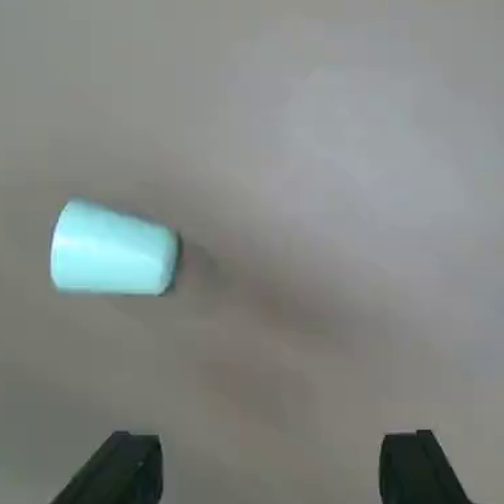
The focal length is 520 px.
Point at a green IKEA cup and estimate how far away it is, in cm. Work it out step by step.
Position in the image: (115, 252)
Edges: (51, 245), (180, 251)
Size in pixels = sqrt((180 - 51)^2 + (251 - 245)^2) = 129 px
Physical size: about 9.8 cm
Distance from the camera = focal length * physical size / size in pixels = 520 * 9.8 / 129 = 39.5 cm
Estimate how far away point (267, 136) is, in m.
0.443
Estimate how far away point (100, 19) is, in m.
0.430
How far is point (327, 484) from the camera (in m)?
0.494
